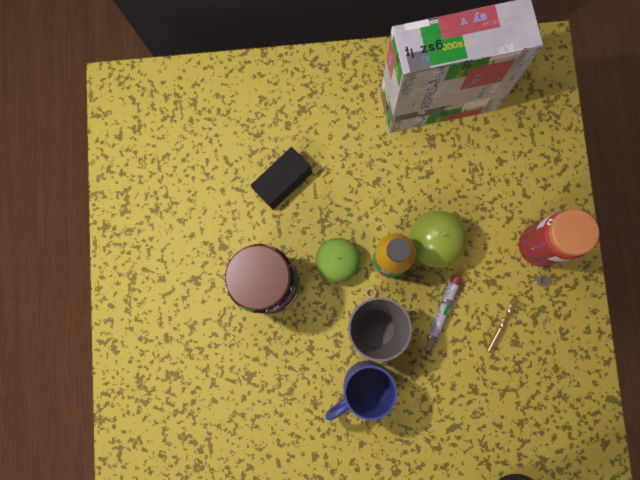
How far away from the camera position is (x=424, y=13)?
1.255m

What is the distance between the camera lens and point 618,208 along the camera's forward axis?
1636 mm

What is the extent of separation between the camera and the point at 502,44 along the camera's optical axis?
27.12 inches

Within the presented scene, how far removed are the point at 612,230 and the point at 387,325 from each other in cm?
105.3

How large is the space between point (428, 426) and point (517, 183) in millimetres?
384

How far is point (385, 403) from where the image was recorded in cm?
82.2

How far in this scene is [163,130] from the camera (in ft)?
3.031

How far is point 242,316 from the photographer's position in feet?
2.888

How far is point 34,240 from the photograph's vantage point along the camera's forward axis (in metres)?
1.691

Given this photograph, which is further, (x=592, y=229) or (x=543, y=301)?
(x=543, y=301)

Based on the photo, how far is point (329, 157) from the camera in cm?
90.7

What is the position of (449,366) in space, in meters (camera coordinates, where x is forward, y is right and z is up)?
(0.859, 0.189, -0.185)

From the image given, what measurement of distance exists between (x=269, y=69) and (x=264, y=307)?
40.5cm

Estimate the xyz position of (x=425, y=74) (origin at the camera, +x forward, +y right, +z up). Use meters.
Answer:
(0.703, 0.126, 0.198)

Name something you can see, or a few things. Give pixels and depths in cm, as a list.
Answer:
- mug (366,392): 85.5 cm

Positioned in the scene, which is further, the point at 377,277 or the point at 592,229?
the point at 377,277

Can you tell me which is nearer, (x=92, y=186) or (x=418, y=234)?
(x=418, y=234)

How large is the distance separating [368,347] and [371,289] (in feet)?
0.284
